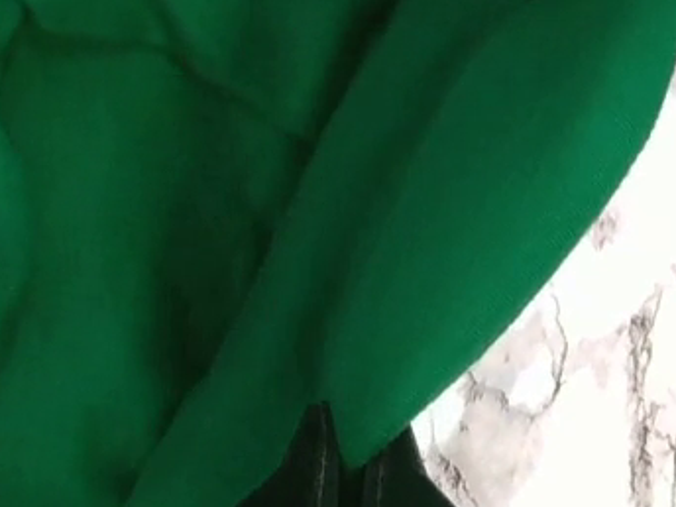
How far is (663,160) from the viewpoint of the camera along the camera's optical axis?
0.24 m

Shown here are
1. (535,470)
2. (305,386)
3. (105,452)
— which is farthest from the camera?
(535,470)

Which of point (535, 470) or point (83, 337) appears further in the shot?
point (535, 470)

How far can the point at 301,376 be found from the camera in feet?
0.47

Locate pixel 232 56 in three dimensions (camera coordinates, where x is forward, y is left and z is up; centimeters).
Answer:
(16.5, 2.1, 4.0)

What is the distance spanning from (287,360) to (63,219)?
5.2 centimetres

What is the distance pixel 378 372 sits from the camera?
0.12 metres

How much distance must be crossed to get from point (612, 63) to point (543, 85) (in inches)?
0.42

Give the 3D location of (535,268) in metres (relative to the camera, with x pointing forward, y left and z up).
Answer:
(0.113, -0.029, -0.002)

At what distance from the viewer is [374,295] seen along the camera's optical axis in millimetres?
122

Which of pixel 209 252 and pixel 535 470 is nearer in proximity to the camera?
pixel 209 252

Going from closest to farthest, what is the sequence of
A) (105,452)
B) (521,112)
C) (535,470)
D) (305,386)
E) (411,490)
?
(411,490) → (521,112) → (305,386) → (105,452) → (535,470)

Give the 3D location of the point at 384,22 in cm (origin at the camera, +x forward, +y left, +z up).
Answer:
(17.5, -1.0, 5.1)

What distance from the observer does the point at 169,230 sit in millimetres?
165

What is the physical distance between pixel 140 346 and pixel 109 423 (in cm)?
1.7

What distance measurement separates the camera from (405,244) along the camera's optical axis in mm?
122

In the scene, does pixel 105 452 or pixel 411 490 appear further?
pixel 105 452

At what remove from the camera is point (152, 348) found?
164mm

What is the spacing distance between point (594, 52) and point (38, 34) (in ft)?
0.33

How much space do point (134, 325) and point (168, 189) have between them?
2.9 cm

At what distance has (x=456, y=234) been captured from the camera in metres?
0.12

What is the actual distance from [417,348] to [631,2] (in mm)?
60

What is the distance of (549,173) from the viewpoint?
112 millimetres
